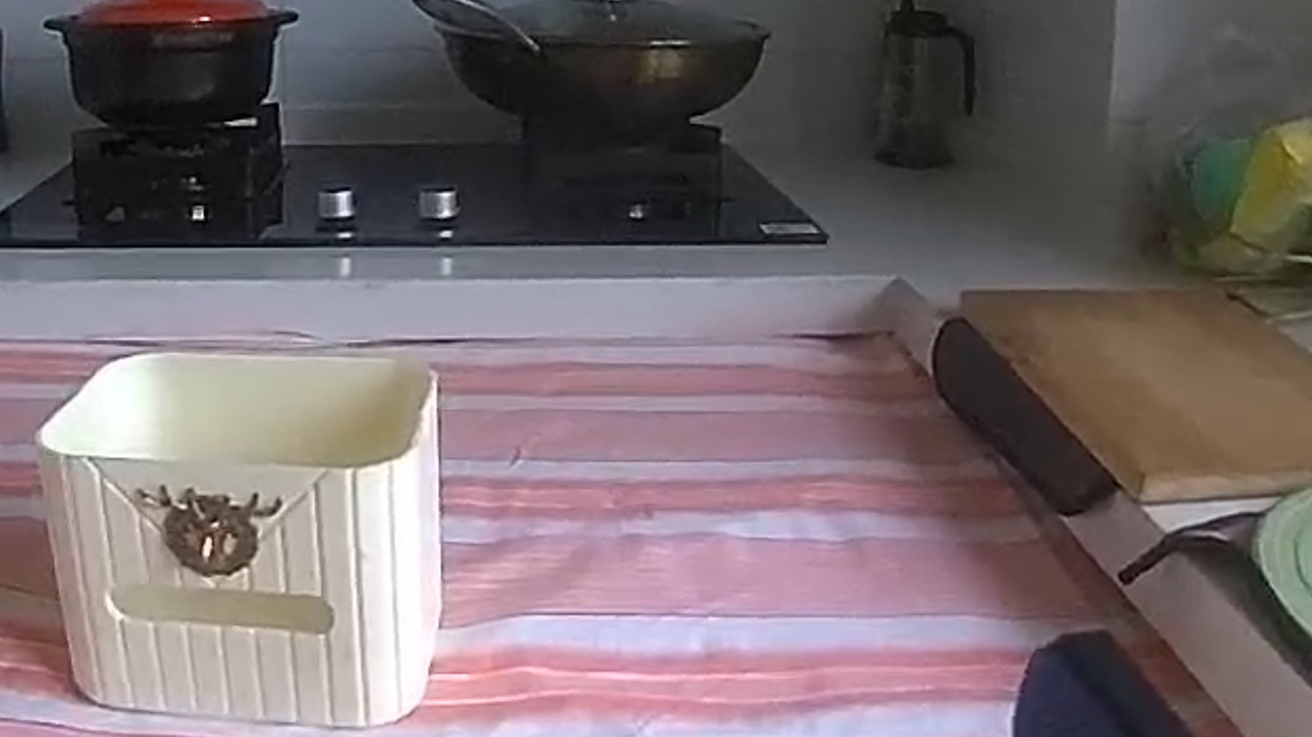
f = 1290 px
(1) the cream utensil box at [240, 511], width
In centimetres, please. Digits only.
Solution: 16.4
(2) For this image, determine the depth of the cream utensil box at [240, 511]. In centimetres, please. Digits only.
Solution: 50.0
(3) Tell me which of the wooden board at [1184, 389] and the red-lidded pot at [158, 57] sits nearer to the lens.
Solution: wooden board
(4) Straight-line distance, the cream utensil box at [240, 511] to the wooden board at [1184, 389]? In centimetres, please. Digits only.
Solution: 53.8
